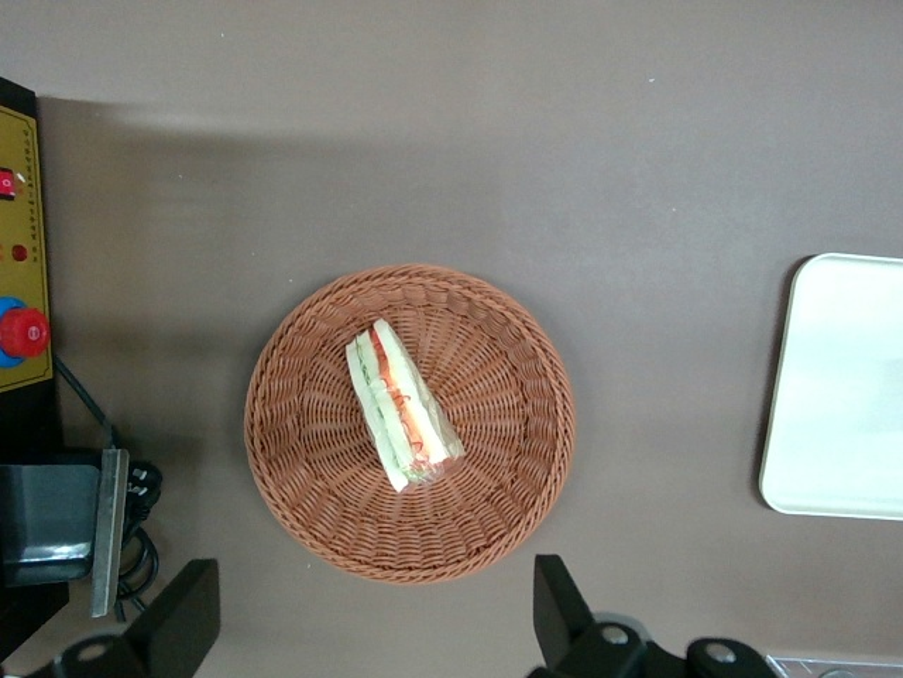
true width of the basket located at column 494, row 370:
29.3 cm
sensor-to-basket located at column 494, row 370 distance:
52.3 cm
